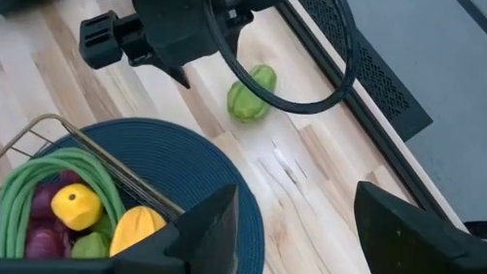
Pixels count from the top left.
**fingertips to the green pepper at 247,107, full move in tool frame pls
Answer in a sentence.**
In the gripper's frame, the offset from the fingertips to the green pepper at 247,107 is 4.1 cm left, 5.8 cm down and 35.3 cm forward.

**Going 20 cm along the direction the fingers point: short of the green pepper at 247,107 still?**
yes

